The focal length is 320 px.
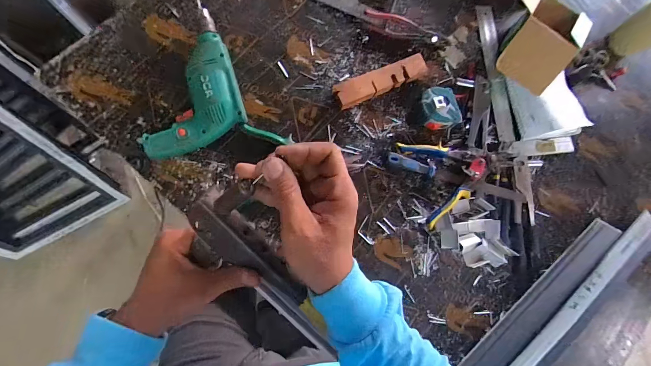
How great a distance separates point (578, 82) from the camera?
0.756 metres

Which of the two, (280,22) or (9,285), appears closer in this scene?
(280,22)

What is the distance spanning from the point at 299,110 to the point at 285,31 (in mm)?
166

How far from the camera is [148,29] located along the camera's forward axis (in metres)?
0.603

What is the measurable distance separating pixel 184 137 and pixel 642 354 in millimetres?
2171

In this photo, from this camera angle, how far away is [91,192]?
1.209 metres

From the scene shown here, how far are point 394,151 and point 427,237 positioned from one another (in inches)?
7.32

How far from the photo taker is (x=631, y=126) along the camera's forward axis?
2.549 feet

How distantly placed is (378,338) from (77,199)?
4.453ft

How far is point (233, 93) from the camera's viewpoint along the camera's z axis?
55.7 cm

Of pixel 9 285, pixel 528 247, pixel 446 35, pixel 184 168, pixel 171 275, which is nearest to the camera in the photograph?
pixel 171 275

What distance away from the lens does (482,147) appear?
0.663 metres

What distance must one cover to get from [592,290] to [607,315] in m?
0.082

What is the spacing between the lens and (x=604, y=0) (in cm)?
77.4

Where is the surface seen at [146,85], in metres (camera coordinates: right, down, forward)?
(-0.324, -0.176, 0.594)

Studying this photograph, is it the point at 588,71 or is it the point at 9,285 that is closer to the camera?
the point at 588,71

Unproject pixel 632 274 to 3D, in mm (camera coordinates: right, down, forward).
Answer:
(665, 198, 662)

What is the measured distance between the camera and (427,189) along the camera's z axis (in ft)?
2.122

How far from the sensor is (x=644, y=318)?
66.2 cm

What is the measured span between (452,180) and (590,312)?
1.330 ft

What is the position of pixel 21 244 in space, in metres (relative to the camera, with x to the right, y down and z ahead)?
(-1.091, 0.223, 1.171)

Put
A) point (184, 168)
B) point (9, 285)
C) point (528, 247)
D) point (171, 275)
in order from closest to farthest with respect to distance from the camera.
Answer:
point (171, 275) → point (184, 168) → point (528, 247) → point (9, 285)

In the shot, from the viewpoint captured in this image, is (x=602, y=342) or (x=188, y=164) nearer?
(x=188, y=164)
